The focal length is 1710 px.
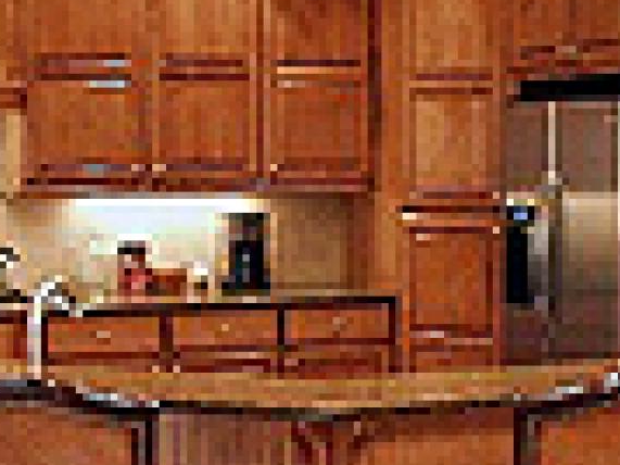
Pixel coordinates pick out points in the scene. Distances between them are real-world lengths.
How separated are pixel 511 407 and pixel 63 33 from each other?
433cm

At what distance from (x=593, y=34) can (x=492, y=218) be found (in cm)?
105

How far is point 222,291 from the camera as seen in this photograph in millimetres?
8137

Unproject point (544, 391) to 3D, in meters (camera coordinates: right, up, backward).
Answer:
(0.54, -0.36, -3.94)

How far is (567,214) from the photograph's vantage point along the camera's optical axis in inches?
283

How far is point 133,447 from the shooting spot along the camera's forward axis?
346cm

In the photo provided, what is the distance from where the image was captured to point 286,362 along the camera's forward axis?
780 cm

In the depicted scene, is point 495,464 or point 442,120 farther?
point 442,120

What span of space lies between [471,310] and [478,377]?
3.61m

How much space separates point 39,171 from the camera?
7.71 metres

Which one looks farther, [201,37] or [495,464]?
[201,37]

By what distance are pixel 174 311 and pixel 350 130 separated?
129 centimetres

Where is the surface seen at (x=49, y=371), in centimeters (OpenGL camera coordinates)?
(-67, -36, -440)

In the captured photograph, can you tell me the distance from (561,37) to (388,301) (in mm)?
1483

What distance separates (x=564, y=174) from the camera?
721 cm

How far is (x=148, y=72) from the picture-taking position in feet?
25.8

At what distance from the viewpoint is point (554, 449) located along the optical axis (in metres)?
3.53

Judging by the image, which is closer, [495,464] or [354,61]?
[495,464]

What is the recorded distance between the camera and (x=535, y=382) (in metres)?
4.13

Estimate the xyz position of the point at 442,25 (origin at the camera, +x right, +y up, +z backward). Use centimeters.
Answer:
(61, 95, -787)

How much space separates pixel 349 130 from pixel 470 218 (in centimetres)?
77
